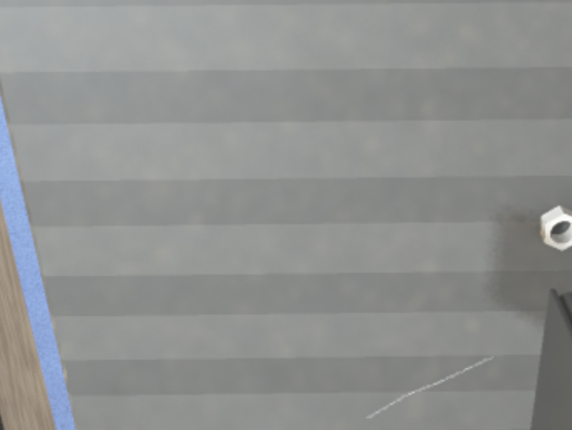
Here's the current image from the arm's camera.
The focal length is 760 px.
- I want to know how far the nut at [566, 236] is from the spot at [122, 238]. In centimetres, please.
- 12.0 cm.
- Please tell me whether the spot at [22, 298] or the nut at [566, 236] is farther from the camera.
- The spot at [22, 298].
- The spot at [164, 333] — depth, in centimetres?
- 22.6 cm.
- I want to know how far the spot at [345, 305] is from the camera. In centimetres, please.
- 21.7 cm.
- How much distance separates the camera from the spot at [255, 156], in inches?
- 7.8 in.
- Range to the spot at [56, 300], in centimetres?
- 22.3 cm.
